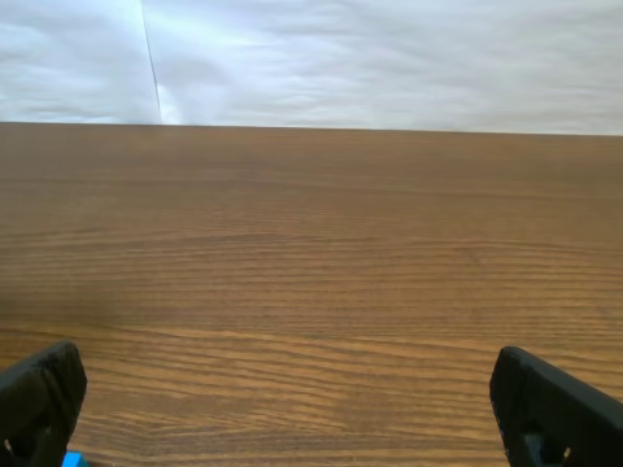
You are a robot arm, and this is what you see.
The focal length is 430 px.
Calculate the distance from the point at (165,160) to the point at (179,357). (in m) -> 0.317m
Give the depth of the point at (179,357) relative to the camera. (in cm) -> 29.0cm
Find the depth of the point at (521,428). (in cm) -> 9.0cm
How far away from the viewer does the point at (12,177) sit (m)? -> 0.488m
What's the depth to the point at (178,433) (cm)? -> 24.5cm
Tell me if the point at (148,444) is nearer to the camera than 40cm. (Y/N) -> Y
